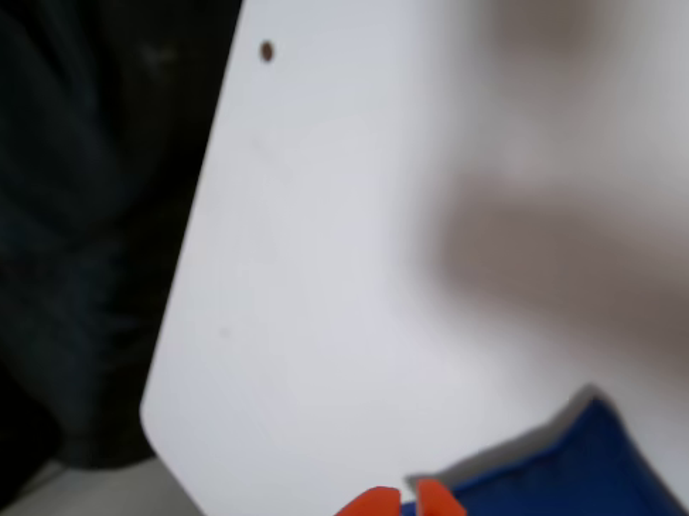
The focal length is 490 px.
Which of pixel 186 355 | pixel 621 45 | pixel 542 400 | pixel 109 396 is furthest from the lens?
pixel 109 396

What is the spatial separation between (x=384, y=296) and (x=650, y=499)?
0.397 feet

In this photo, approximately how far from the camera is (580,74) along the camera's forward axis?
0.142 metres

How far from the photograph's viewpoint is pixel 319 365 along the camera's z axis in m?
0.250

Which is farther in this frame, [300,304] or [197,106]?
[197,106]

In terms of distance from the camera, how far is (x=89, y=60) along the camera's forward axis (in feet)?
1.043

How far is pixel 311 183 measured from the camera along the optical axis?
0.709 feet

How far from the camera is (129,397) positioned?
0.618 meters

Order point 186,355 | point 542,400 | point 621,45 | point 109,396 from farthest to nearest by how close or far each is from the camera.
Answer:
point 109,396
point 186,355
point 542,400
point 621,45

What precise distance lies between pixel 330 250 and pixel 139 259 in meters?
0.323

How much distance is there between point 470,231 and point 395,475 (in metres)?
0.133

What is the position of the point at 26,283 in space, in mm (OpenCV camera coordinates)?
(-341, 27, 561)

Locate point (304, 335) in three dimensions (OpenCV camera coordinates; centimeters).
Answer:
(-2.0, 3.9, 24.9)

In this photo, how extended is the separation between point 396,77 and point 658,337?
126 mm

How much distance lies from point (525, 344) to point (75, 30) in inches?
12.27

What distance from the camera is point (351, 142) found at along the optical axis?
19.8 cm

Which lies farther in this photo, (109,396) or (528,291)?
(109,396)

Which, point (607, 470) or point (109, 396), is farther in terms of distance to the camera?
point (109, 396)

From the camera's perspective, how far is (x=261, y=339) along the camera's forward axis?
27.0 cm

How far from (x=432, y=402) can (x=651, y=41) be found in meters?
0.158

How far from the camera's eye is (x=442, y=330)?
0.658 feet

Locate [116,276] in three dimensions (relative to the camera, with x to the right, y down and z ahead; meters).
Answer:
(-0.221, 0.018, 0.501)

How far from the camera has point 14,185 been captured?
0.400m
